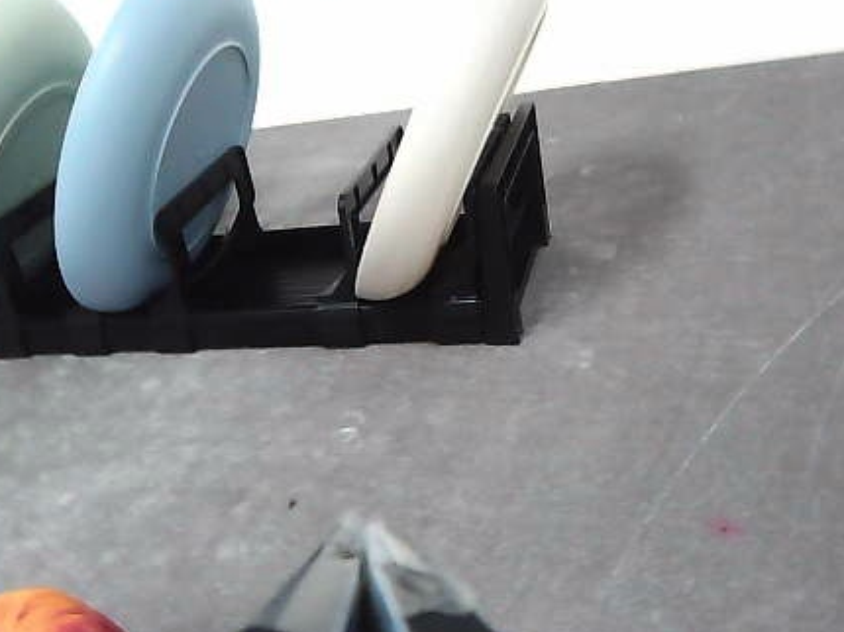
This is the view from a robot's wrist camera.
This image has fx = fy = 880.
what move, relative to the hand itself, reaches the blue plate at (167, 91) 3.5 inches to the left; 1.8 inches up; 12.1 inches forward
